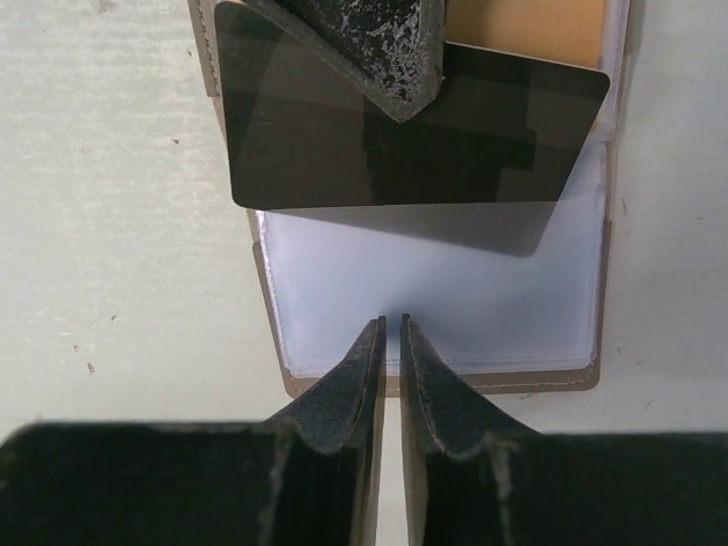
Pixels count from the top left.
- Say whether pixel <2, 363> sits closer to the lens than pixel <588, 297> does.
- nope
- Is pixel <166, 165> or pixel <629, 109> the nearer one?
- Closer: pixel <629, 109>
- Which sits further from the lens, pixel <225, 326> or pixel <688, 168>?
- That's pixel <225, 326>.
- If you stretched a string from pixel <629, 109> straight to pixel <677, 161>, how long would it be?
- Looks like 2.1 cm.
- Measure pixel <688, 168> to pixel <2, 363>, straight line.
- Around 23.3 cm, point to point.
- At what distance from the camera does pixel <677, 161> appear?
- Depth: 13.0 cm.
